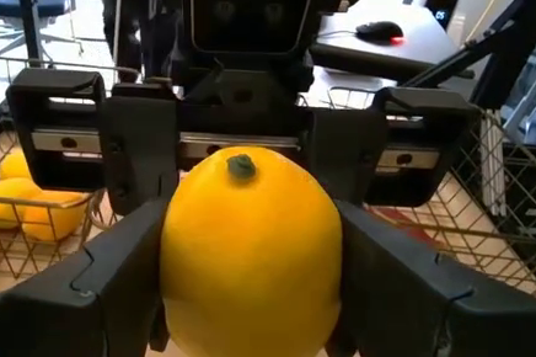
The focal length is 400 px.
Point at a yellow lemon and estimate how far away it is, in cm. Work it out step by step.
Pixel: (252, 224)
Endpoints: (161, 253), (341, 253)
Apparent size = 341 - 161 = 180 px
Actual size ≈ 4.0 cm
Depth = focal length × actual size / apparent size = 400 × 4.0 / 180 = 8.9 cm
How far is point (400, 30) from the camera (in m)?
0.96
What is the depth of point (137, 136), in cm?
15.0
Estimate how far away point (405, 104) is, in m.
0.15
